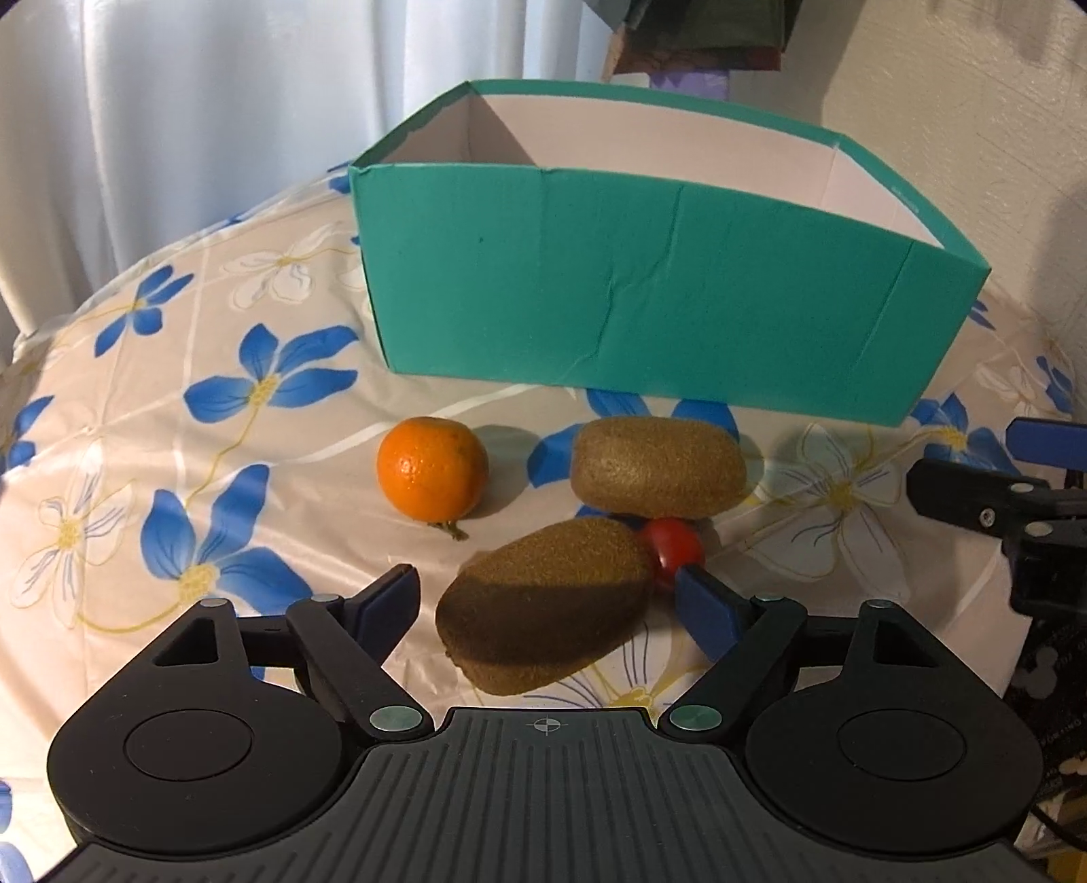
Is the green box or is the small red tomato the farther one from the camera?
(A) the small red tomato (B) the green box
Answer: (B) the green box
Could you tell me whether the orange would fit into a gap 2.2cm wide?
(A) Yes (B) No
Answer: (B) No
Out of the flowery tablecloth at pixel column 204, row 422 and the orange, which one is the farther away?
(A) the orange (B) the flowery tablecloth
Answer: (B) the flowery tablecloth
